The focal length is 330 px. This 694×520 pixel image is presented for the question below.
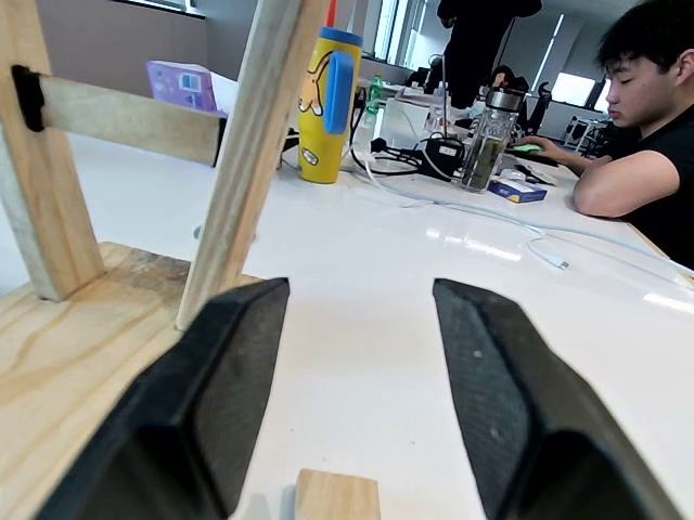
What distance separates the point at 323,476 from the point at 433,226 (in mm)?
392

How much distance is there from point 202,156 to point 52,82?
8.1cm

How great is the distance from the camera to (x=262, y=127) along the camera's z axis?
0.15 m

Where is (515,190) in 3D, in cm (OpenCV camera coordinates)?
(33.0, -17.4, 66.8)

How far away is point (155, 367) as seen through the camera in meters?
0.06

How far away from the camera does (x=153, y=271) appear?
23.5 centimetres

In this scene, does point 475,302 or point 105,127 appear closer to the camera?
point 475,302

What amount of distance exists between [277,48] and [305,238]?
24.5 cm

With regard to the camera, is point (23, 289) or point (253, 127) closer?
point (253, 127)

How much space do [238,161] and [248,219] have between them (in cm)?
3.0

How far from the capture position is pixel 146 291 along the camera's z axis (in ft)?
0.71

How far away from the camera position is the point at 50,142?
17.7 cm

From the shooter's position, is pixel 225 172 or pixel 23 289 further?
pixel 23 289

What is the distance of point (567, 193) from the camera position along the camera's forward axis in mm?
825

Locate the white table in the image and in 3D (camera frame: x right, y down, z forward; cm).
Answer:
[477, 239], at (17.7, -5.1, 46.6)

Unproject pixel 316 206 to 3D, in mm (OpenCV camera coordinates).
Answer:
(-51, -98, 460)

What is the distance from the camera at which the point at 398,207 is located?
20.44 inches

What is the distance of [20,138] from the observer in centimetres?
16.4
